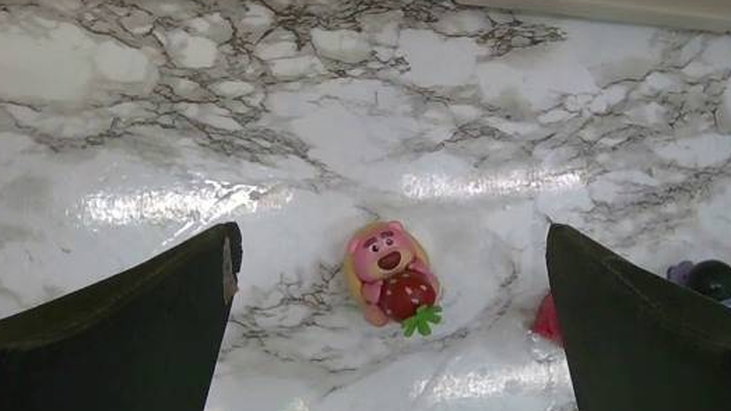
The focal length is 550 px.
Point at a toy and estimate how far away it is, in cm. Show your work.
Location: (390, 280)
Endpoints: (365, 226), (417, 330)
Size in the image = sqrt((417 - 365)^2 + (330 - 226)^2) = 116 px
True size ≈ 6.8 cm
Depth = focal length * true size / size in the image = 550 * 6.8 / 116 = 32.2 cm
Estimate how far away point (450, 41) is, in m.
0.385
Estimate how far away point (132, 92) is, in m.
0.332
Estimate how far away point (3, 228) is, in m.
0.307
